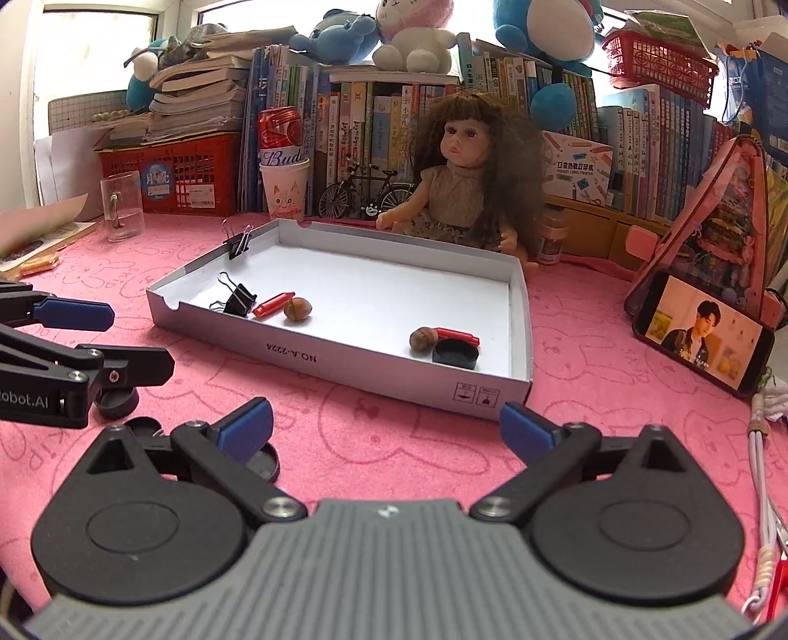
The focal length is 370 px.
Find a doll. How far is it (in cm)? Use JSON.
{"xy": [477, 158], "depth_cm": 41.8}
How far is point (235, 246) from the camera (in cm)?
37.0
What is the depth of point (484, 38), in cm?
47.0
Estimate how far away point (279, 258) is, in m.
0.42
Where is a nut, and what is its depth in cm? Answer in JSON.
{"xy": [296, 309], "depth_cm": 29.4}
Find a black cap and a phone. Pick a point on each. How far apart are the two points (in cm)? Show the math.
Black cap: pixel (452, 352), depth ≈ 27.0 cm
Phone: pixel (690, 325), depth ≈ 28.6 cm
Difference across the image ≈ 26.5 cm
Depth difference = 28.6 - 27.0 = 1.6 cm
Distance = sqrt(difference across the image^2 + depth difference^2) = sqrt(26.5^2 + 1.6^2) = 26.5 cm
